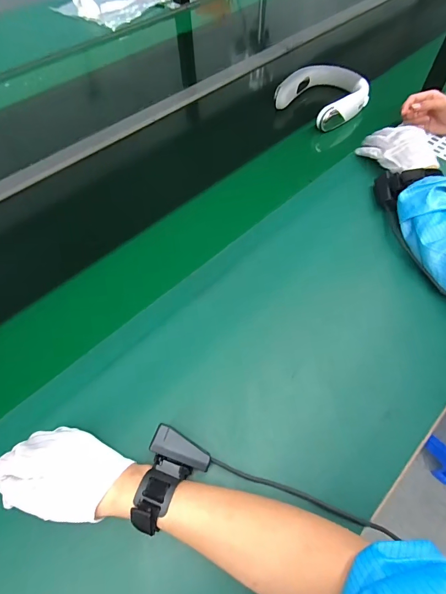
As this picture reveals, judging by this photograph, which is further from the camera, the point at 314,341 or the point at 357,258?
the point at 357,258

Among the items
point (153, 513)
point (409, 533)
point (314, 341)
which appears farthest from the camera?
point (409, 533)

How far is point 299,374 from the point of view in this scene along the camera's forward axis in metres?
0.451

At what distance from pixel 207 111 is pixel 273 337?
4.263 ft

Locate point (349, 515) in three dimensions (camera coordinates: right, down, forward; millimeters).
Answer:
(142, 245, 369)

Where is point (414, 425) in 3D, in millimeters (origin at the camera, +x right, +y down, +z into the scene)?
(239, 160, 409)

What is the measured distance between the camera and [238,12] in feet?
5.035

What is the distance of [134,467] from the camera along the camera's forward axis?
0.361m

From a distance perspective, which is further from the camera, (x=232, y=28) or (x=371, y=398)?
(x=232, y=28)

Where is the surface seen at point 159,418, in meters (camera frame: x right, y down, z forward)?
(-0.083, 0.159, 0.427)

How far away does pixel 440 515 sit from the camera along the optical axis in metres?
1.031

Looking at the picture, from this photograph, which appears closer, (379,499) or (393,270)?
(379,499)

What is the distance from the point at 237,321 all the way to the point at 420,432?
0.271 metres

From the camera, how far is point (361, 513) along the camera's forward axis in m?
0.368

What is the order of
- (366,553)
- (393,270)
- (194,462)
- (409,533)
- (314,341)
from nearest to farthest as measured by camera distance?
(366,553)
(194,462)
(314,341)
(393,270)
(409,533)

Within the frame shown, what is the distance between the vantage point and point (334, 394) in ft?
1.419

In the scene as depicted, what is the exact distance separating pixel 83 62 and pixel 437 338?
1.151 meters

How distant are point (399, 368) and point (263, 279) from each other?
230 mm

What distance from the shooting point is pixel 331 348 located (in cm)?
46.5

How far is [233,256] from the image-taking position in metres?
0.530

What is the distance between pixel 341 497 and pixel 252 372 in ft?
0.583

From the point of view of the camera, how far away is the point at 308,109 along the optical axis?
0.833 meters

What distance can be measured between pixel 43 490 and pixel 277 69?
1.968 m
